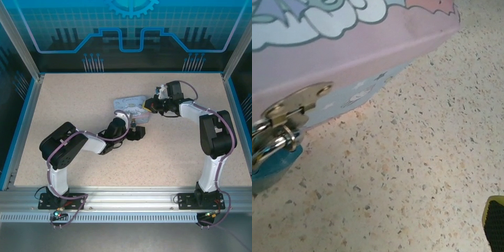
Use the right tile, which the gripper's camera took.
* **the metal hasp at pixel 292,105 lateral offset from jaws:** 1.6 centimetres left
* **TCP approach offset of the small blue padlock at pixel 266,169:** 1.0 centimetres
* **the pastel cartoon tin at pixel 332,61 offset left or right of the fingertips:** 0.5 centimetres left
